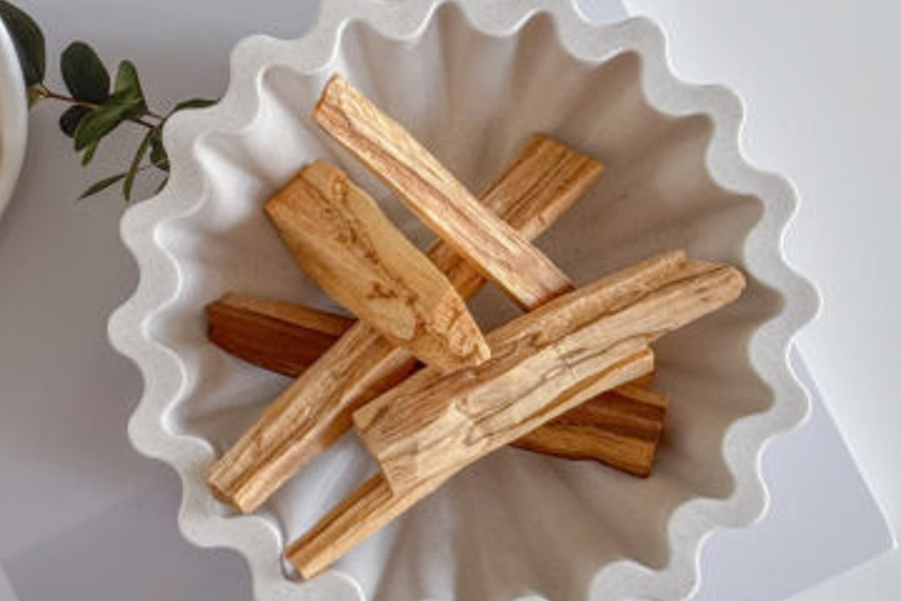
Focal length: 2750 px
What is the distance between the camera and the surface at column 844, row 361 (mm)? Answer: Roughly 603 mm.
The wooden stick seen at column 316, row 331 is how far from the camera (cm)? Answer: Roughly 54.3 cm.
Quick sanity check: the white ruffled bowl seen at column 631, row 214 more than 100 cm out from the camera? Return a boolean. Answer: False
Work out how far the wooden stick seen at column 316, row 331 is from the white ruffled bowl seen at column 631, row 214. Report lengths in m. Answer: Roughly 0.066 m.
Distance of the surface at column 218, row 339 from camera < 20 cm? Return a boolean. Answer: False
